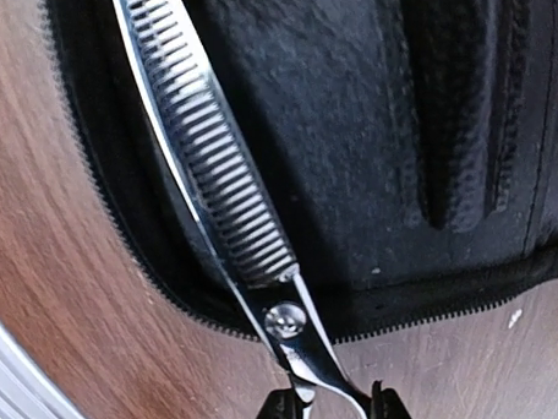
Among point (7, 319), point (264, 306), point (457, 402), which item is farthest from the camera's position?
point (457, 402)

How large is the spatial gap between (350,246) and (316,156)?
0.024 metres

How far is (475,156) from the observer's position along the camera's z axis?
0.074 m

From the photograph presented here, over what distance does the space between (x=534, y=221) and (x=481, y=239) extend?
0.014 meters

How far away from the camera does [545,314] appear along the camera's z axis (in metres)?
0.119

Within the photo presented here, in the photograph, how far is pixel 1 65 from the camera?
0.250 feet

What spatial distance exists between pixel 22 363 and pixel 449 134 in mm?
177

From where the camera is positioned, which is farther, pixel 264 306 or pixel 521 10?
pixel 264 306

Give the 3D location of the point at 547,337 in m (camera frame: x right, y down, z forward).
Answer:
(0.099, 0.050, 0.127)

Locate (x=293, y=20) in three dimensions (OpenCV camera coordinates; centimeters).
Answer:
(0.2, -3.1, 6.4)

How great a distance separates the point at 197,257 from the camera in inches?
3.65

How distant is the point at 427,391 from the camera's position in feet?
0.474

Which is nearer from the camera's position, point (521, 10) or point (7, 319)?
point (521, 10)

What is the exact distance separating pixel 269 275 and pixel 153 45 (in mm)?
47

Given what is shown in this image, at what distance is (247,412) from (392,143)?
4.91 inches

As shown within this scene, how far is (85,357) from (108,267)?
0.053m

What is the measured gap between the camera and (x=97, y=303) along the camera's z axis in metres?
0.118

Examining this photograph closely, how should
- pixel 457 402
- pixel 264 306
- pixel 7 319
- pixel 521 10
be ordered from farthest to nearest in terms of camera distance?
pixel 457 402 > pixel 7 319 > pixel 264 306 > pixel 521 10

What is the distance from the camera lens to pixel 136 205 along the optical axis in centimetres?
8.5

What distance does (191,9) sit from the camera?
64 mm

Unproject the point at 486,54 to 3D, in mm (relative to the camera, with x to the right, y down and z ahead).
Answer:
(36, -27, 63)

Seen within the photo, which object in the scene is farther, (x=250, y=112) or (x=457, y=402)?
(x=457, y=402)

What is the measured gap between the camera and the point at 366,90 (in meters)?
0.071
